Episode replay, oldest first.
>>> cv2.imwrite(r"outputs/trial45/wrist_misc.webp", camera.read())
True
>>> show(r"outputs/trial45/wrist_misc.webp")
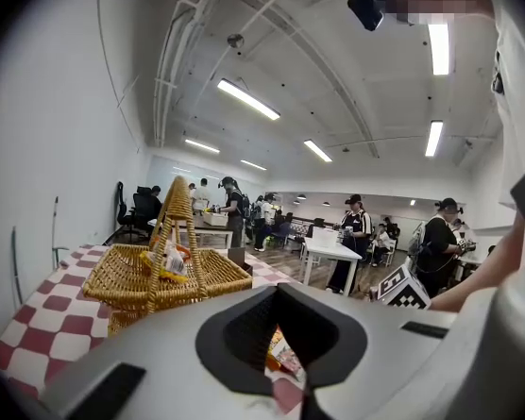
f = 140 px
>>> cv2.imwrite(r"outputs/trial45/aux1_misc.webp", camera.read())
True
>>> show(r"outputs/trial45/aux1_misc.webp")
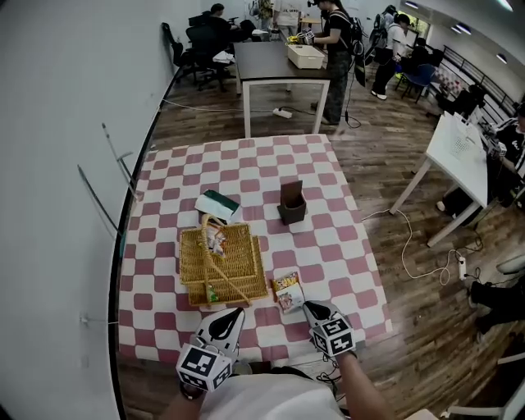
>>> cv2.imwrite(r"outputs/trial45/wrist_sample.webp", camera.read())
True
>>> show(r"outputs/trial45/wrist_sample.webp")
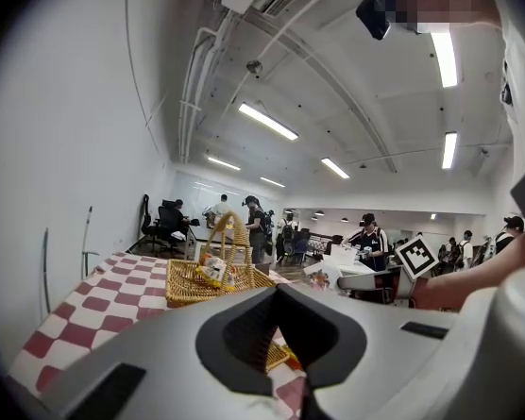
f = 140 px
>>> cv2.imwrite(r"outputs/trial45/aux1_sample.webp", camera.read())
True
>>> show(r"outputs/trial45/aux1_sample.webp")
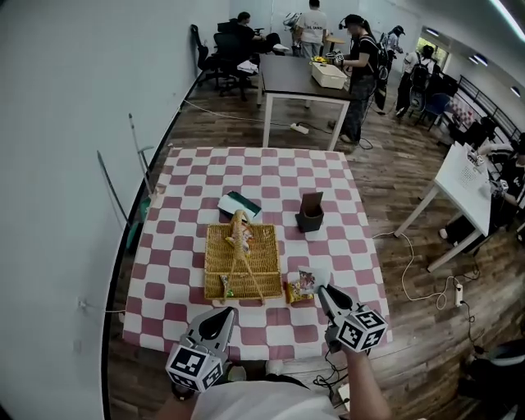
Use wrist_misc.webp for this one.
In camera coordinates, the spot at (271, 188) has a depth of 19 ft.
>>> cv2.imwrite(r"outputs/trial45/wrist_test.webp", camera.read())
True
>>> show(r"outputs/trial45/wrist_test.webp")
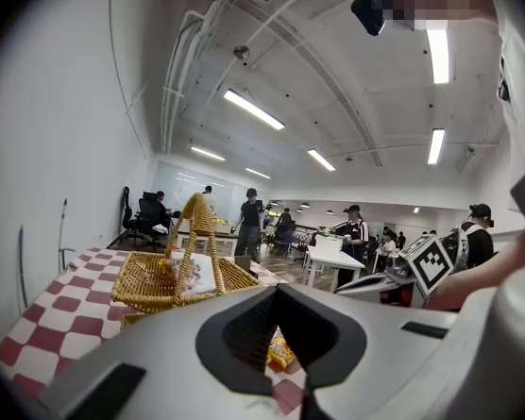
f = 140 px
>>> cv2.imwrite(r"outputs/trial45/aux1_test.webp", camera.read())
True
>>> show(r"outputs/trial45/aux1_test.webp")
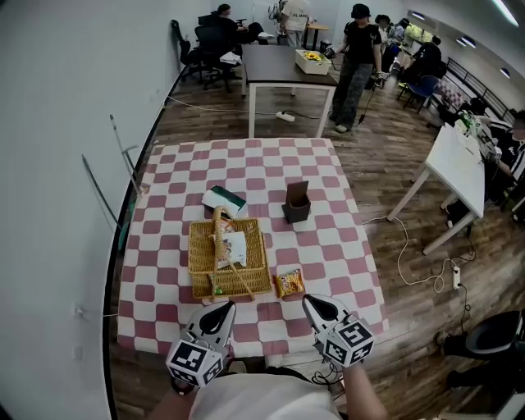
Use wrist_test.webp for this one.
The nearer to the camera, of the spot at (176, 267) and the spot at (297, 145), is the spot at (176, 267).
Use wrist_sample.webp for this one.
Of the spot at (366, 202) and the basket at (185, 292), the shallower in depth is the basket at (185, 292).
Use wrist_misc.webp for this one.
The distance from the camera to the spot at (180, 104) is 11 ft.
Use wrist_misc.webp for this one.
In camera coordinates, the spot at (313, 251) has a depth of 5 ft.
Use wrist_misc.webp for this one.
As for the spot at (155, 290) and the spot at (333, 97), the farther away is the spot at (333, 97).
